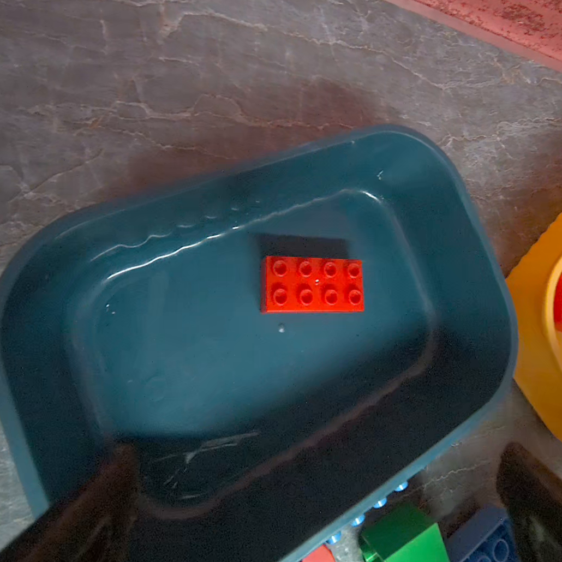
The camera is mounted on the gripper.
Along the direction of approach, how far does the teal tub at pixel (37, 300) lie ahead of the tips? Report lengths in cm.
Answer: 7.5 cm along the approach axis.
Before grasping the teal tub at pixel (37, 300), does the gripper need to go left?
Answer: yes
